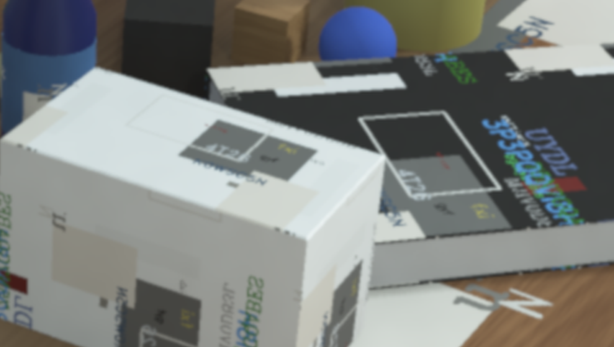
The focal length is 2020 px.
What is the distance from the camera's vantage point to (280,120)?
37.29 inches

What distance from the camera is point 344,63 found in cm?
100.3

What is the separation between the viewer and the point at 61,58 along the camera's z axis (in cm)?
90.3

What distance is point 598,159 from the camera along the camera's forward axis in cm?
94.2

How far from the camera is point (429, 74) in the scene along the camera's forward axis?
39.41 inches

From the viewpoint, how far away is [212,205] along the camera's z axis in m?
0.76

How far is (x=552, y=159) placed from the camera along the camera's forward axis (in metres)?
0.94

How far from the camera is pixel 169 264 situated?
78.0 centimetres

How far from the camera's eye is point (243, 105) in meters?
0.96
